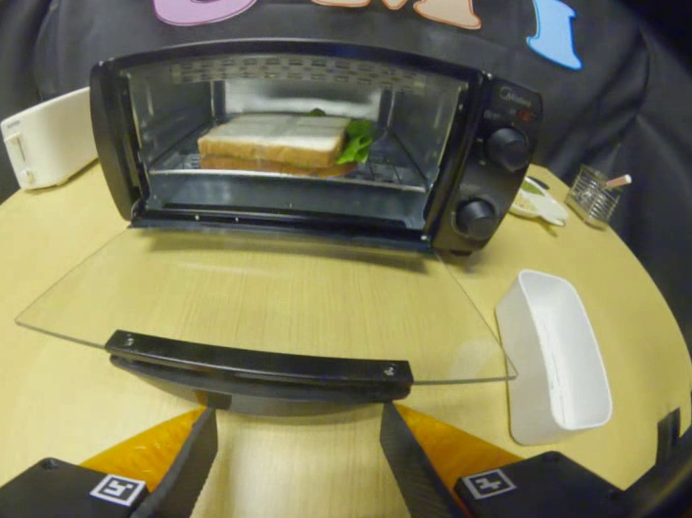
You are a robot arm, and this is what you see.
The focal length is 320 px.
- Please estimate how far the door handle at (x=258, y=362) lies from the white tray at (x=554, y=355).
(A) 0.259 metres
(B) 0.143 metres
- (A)
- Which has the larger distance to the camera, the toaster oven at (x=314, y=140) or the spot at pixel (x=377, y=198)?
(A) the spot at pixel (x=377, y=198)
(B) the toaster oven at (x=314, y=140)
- (A)
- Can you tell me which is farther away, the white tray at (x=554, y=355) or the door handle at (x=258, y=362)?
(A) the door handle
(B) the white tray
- (B)
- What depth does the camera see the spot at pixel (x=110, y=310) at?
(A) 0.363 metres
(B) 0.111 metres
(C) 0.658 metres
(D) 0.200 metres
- (D)
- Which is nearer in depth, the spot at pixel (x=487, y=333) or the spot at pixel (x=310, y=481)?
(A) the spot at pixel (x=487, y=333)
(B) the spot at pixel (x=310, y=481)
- (B)
